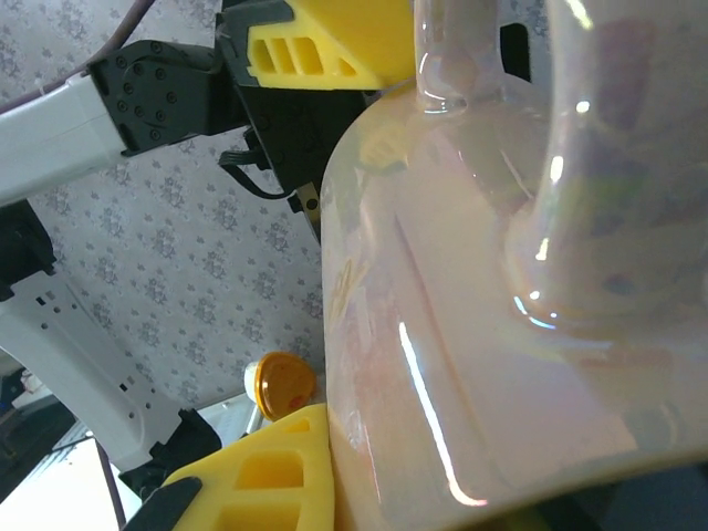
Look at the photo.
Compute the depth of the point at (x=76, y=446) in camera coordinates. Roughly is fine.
Around 34 in.
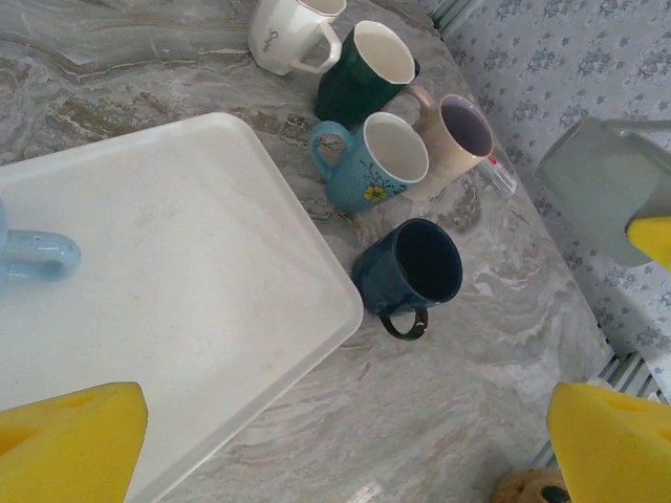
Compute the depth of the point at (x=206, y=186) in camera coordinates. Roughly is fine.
Around 16 in.
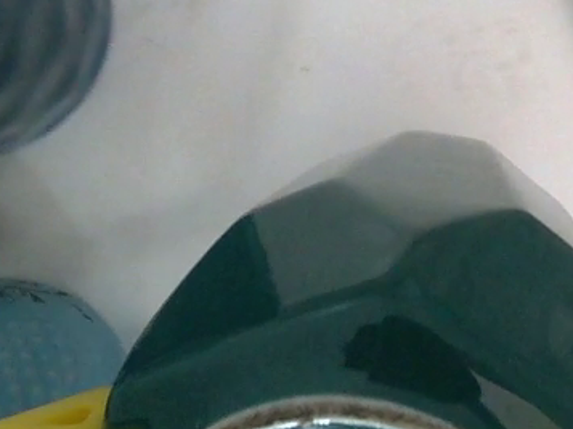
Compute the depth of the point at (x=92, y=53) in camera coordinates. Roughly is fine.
Around 8 in.
